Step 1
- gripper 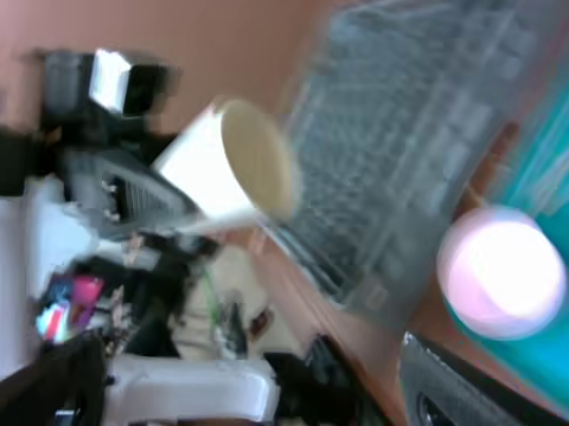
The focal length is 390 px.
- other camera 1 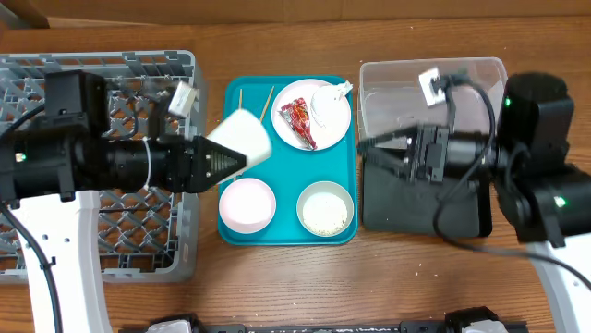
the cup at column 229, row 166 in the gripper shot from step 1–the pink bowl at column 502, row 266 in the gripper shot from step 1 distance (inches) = 14.2
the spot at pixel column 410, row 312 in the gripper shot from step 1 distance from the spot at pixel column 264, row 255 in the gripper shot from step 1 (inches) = 19.7
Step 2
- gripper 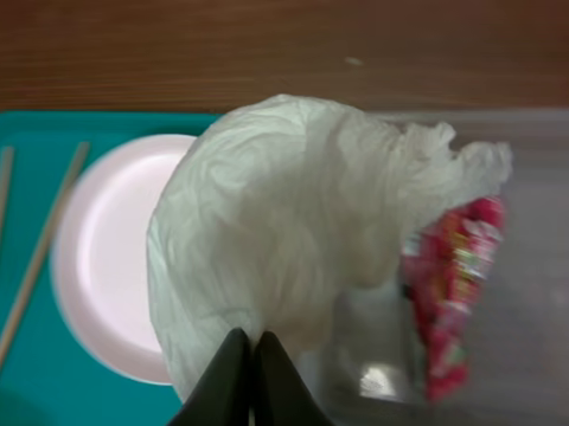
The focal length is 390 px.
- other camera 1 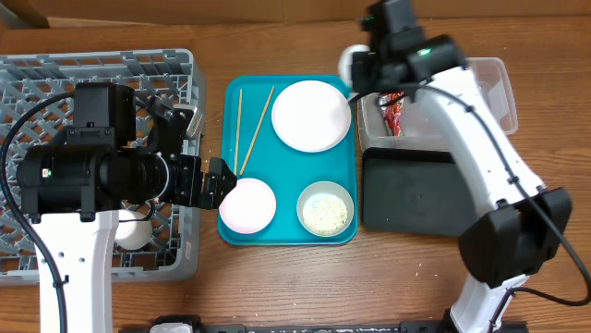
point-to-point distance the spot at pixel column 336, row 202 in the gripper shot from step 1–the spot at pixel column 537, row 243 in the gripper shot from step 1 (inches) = 15.0
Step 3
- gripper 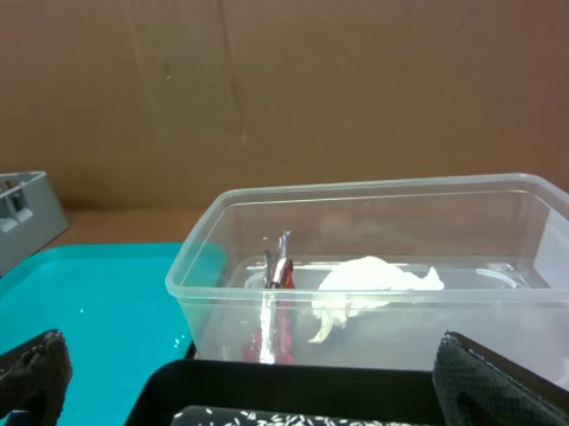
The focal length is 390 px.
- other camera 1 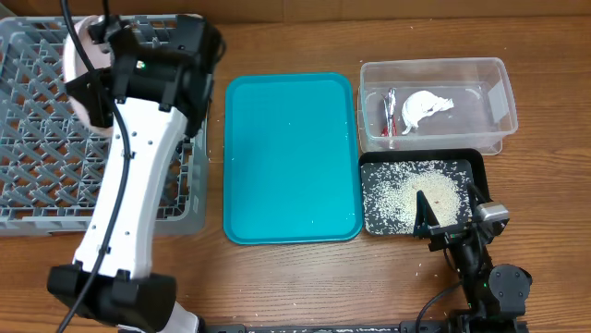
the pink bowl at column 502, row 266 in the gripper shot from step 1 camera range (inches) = 17.3
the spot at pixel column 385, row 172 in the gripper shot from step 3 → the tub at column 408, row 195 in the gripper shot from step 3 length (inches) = 8.1
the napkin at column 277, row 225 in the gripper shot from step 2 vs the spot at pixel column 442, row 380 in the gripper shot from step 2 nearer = napkin at column 277, row 225 in the gripper shot from step 2
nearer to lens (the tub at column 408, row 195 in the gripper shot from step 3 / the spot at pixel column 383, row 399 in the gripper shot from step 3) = spot at pixel column 383, row 399 in the gripper shot from step 3
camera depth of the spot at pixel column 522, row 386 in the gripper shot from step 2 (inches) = 10.5
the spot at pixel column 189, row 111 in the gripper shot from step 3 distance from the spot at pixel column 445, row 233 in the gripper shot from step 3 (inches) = 16.1
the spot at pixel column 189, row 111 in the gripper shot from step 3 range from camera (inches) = 23.6
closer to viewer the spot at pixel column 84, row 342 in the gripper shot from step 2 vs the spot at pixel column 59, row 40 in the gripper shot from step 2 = spot at pixel column 84, row 342 in the gripper shot from step 2
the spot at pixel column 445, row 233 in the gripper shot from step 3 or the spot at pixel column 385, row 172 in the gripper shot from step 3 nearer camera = spot at pixel column 445, row 233 in the gripper shot from step 3
